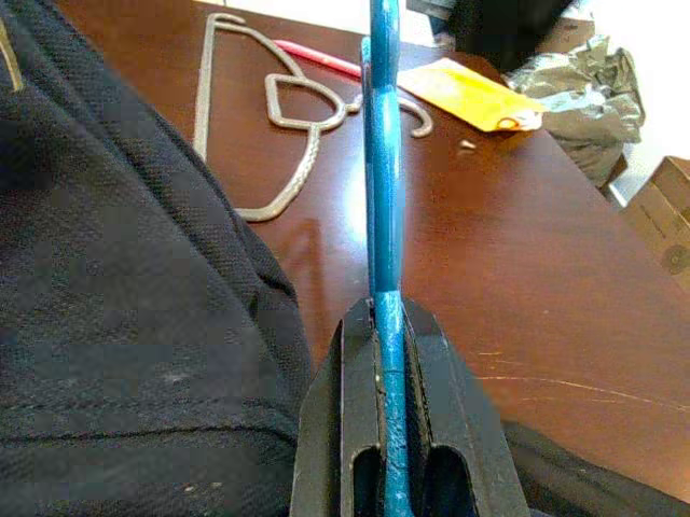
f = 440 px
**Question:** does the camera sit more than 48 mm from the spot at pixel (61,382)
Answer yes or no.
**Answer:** yes

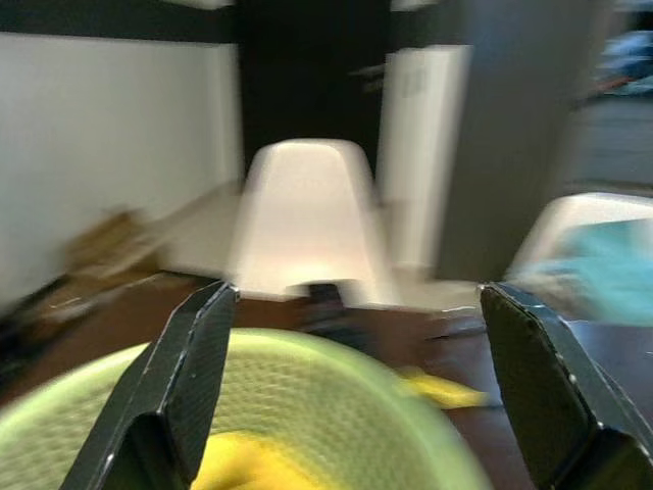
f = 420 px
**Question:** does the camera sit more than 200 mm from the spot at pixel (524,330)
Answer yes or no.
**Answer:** no

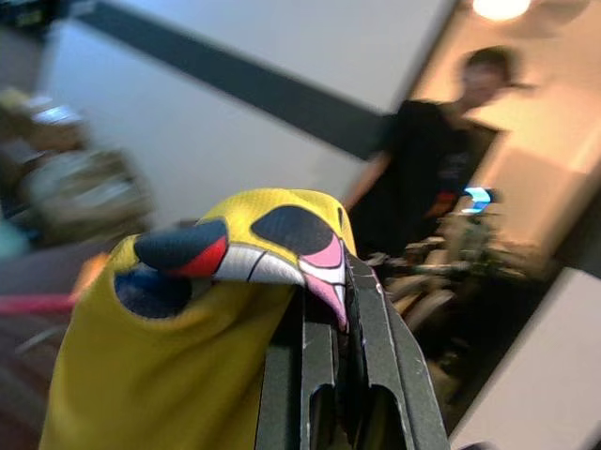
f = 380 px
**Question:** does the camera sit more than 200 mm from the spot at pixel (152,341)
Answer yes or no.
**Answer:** no

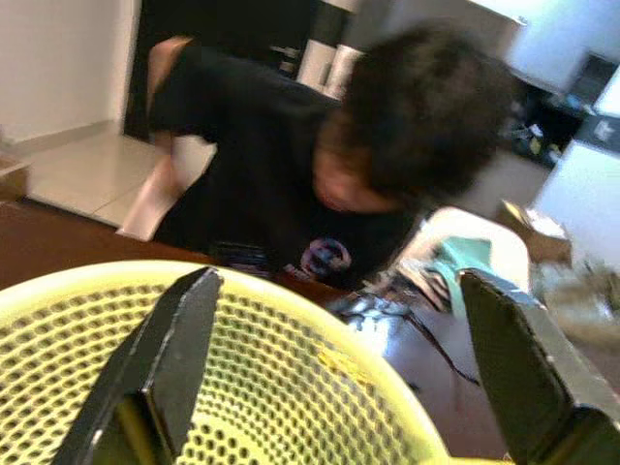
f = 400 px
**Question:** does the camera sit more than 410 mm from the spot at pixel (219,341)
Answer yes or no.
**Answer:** no

